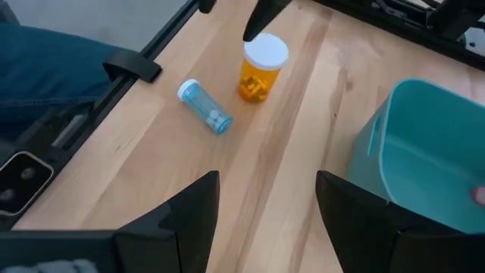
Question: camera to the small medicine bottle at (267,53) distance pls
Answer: 240 millimetres

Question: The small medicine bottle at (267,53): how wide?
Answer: 39 millimetres

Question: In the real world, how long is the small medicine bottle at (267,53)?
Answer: 73 millimetres

